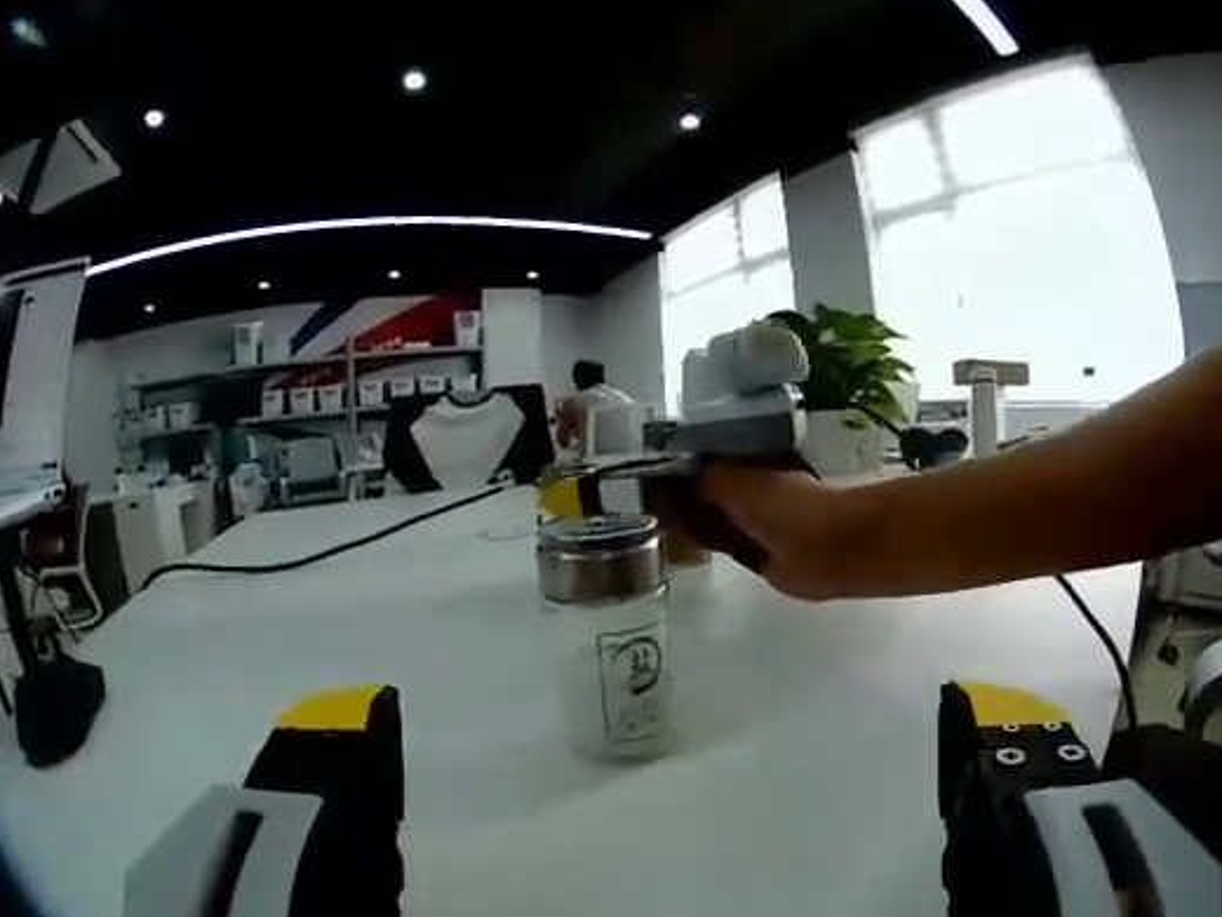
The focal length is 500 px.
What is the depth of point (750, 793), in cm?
14.1
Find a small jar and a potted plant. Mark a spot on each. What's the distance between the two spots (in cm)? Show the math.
Small jar: pixel (602, 577), depth ≈ 15.4 cm
Potted plant: pixel (854, 405), depth ≈ 98.6 cm
Gap in the image plane ≈ 43.8 cm
Depth gap = 98.6 − 15.4 = 83.2 cm
Straight-line distance = √(gap in the image plane² + depth gap²) = √(43.8² + 83.2²) = 94.0 cm
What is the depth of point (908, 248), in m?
2.335
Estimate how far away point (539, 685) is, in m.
0.223
